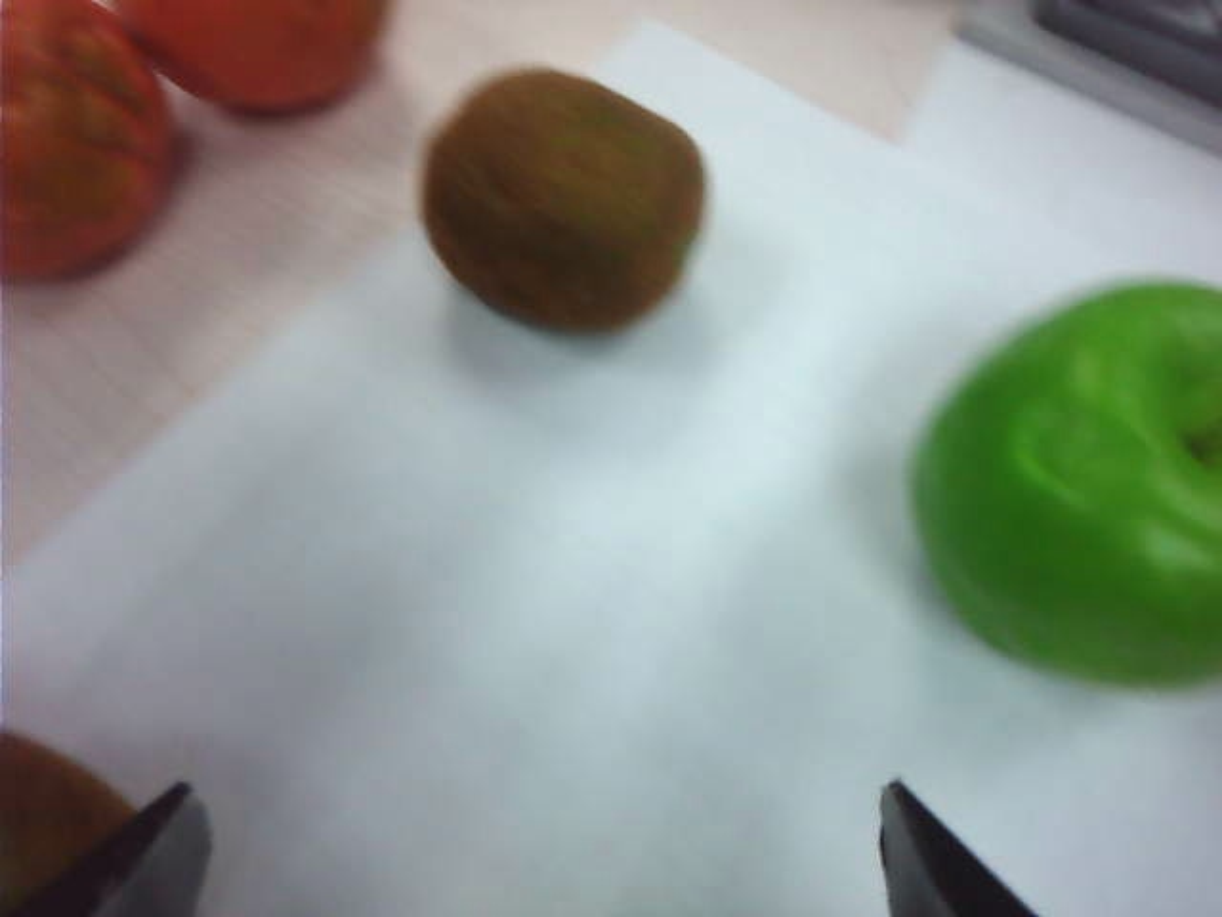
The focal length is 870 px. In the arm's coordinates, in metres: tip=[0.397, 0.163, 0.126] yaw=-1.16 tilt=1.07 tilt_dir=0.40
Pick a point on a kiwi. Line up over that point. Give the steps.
Kiwi: pixel (566, 197)
Spot straight below the gripper: (571, 864)
Gap right in the image ≈ -0.005 m
Gap up in the image ≈ 0.129 m
Image right, in the arm's axes = (cos(yaw), sin(yaw)) = (cos(-1.16), sin(-1.16)) = (0.399, -0.917)
Image up, in the arm's axes = (-sin(yaw), cos(yaw)) = (0.917, 0.399)
Move = gap right × image right + gap up × image up = -0.005 × (0.399, -0.917) + 0.129 × (0.917, 0.399) = (0.116, 0.056) m
Goal = tip + move = (0.397, 0.163) + (0.116, 0.056) = (0.513, 0.219) m
Length of the move = √(0.116² + 0.056²) = 0.129 m
Lined up already (within 0.02 m)? 0.129 ≥ 0.02, so no
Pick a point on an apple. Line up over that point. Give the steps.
Apple: pixel (1089, 478)
Spot straight below the gripper: (571, 864)
Gap right in the image ≈ 0.084 m
Gap up in the image ≈ 0.054 m
Image right, in the arm's axes = (cos(yaw), sin(yaw)) = (cos(-1.16), sin(-1.16)) = (0.399, -0.917)
Image up, in the arm's axes = (-sin(yaw), cos(yaw)) = (0.917, 0.399)
Move = gap right × image right + gap up × image up = 0.084 × (0.399, -0.917) + 0.054 × (0.917, 0.399) = (0.083, -0.055) m
Goal = tip + move = (0.397, 0.163) + (0.083, -0.055) = (0.480, 0.108) m
Length of the move = √(0.083² + (-0.055)²) = 0.100 m
Lined up already (within 0.02 m)? 0.100 ≥ 0.02, so no
